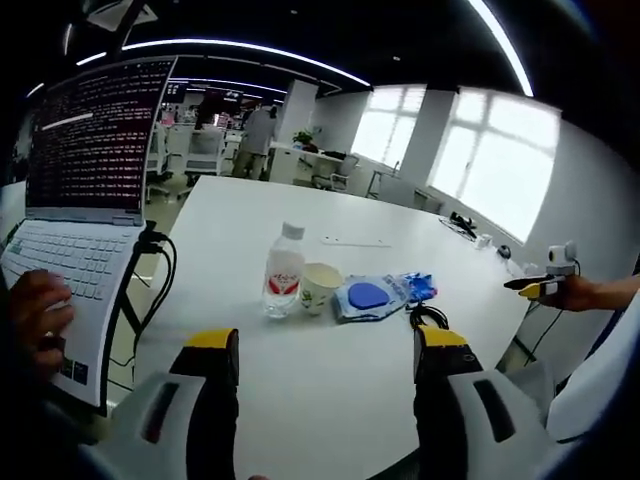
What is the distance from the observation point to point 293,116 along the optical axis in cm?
526.6

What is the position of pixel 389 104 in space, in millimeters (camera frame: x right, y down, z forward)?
(1315, -2800, 3648)

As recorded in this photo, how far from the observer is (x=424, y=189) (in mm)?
2970

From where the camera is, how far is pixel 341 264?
0.57 meters

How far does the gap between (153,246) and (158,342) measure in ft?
0.49

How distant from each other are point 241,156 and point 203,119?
0.90 m

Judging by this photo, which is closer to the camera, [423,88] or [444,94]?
[444,94]

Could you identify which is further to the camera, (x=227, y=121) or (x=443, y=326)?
(x=227, y=121)

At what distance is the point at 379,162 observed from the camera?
3983 mm

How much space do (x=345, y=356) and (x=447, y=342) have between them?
28.0 centimetres

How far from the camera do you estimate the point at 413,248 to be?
843 millimetres

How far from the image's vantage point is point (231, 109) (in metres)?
2.54

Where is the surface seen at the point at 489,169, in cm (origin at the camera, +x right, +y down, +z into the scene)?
(210.9, -89.2, 203.2)

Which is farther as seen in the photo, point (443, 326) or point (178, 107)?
point (178, 107)

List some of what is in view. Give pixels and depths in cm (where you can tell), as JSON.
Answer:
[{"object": "blue wrapper", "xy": [420, 286], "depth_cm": 56.1}, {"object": "coiled black cable", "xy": [427, 318]}, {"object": "paper cup", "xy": [320, 286], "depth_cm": 34.1}, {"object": "clear water bottle", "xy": [284, 275]}, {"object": "open laptop", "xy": [85, 200]}, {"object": "flat white strip", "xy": [355, 241], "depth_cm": 73.2}]

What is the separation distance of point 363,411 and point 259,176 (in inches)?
125.33

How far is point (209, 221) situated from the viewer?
1.865ft

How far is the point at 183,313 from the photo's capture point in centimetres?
28.4
